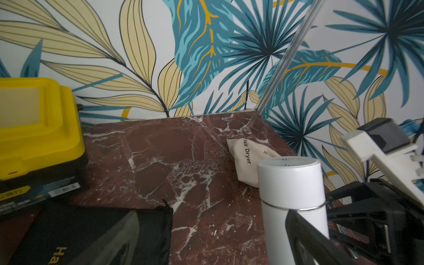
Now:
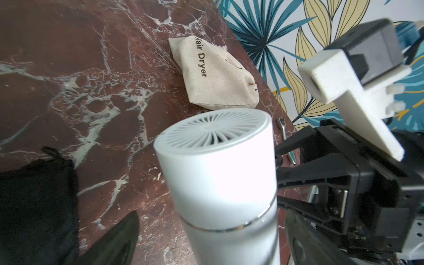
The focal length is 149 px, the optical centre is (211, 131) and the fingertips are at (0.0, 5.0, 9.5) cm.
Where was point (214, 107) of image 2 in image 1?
[256, 184]
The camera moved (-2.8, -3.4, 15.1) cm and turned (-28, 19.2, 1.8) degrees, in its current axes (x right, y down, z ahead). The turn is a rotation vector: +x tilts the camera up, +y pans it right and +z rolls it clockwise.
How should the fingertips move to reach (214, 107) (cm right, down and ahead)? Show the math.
Match in image 1: (256, 184)
Lens distortion: small, but non-square pixels can throw off triangulation
Estimated depth ≈ 29.8 cm
Right of the camera ≈ 0.6 cm
Down from the camera ≈ -4.6 cm
From the fingertips = (right, down, depth) - fingertips = (0.6, -4.6, 29.8) - (0.0, 5.0, 9.5) = (0.6, -9.6, 20.3) cm
If I closed now, would that point be between the fingertips? no
